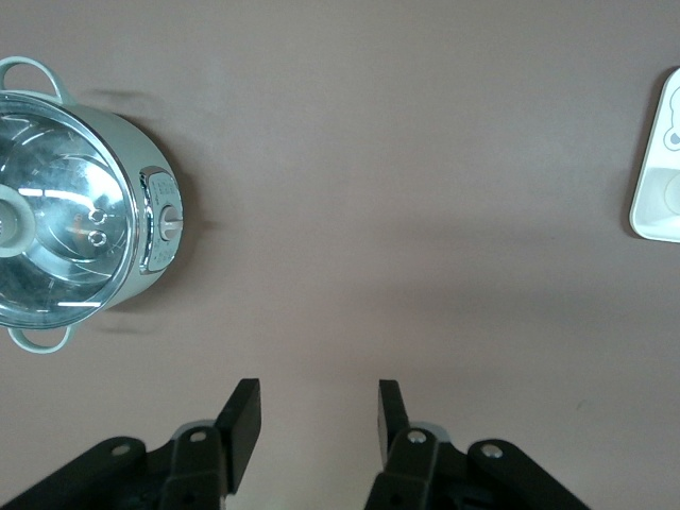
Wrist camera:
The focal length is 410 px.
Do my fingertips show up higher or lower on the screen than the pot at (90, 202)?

lower

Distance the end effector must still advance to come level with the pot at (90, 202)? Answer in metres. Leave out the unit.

0.326

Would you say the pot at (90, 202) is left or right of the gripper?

left

